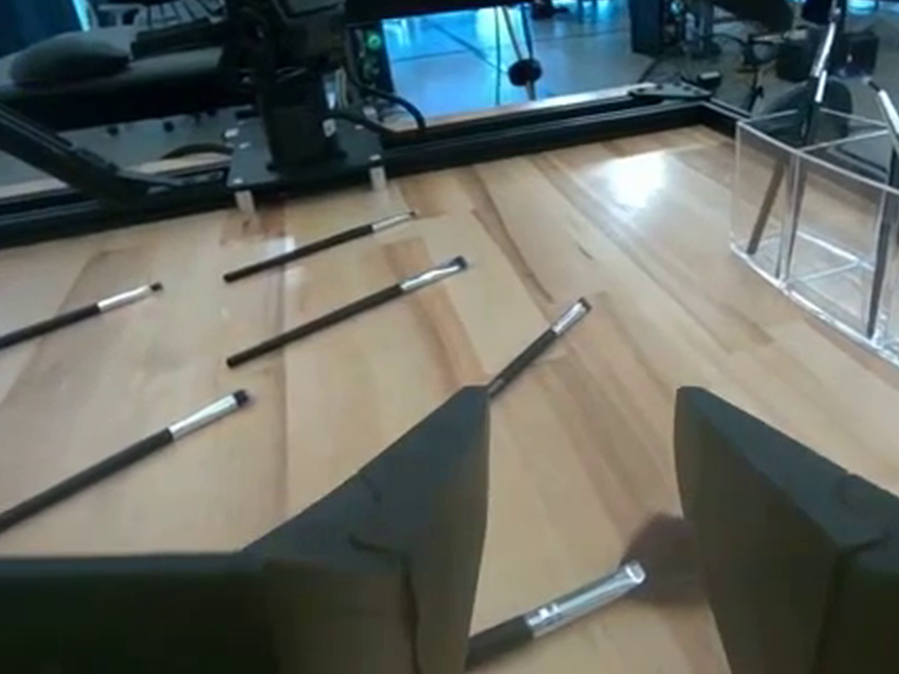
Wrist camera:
<question>For the gripper to line up with the thin brush at pixel <658, 578>, what vertical move in the gripper frame is needed (inches)? Use signs: + is down.</question>
<answer>+4.2</answer>
<question>What is the distance that the fingertips are from the silver ferrule at pixel <578, 603> (inches)?</question>
<answer>5.1</answer>
<question>Need the left-right offset of the thin brush at pixel <658, 578> wrt the fingertips. In inches, please. Use signs: + is right.</question>
<answer>+1.3</answer>
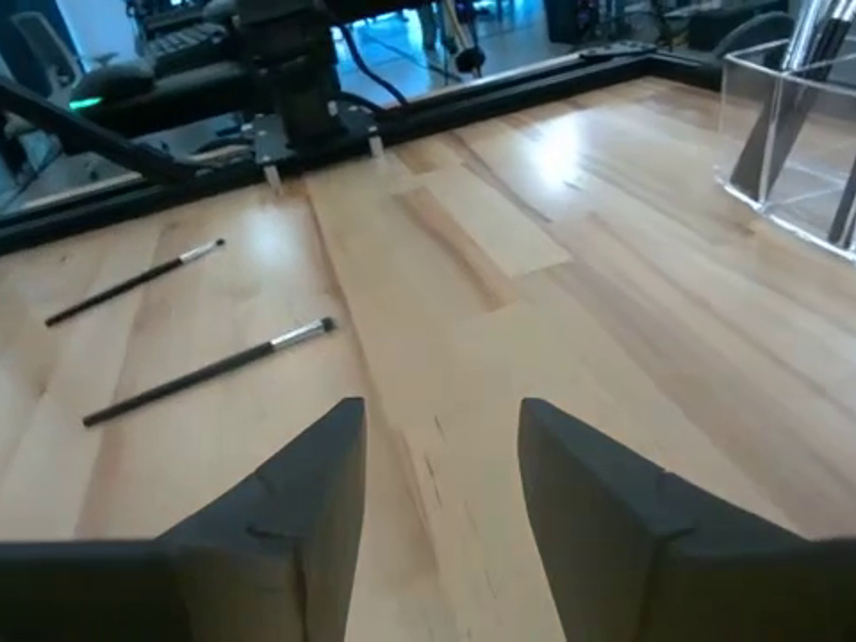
<question>What is the distance that the fingertips are from the thin dark handle at pixel <154, 273> (inches)?</question>
<answer>15.2</answer>
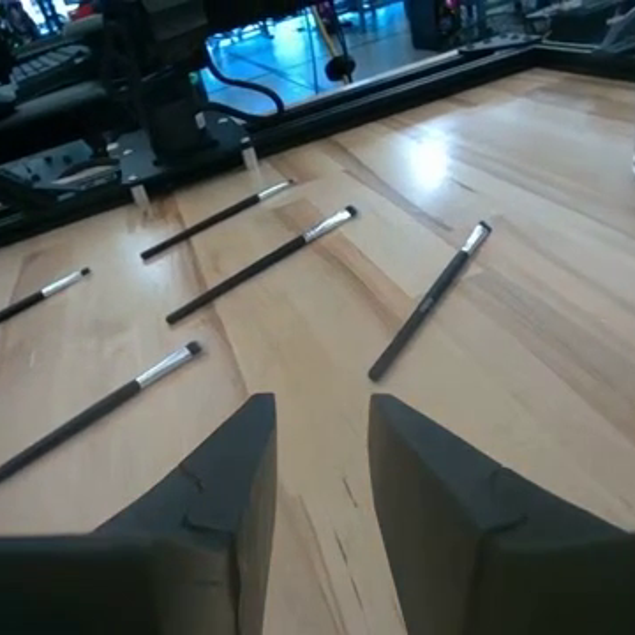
<question>What is the distance that the fingertips are from the silver ferrule at pixel <341, 217> (inches)?</question>
<answer>11.4</answer>
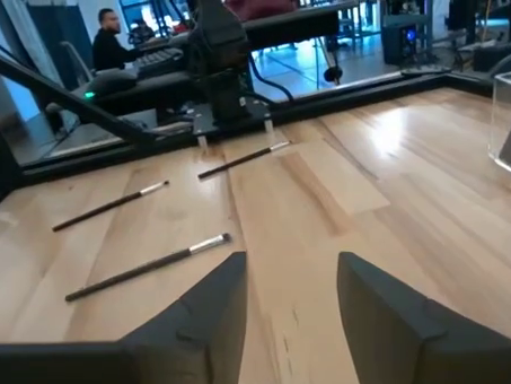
<question>What is the distance that the fingertips are from the thin dark handle at pixel <177, 255> (inches)?</question>
<answer>8.7</answer>
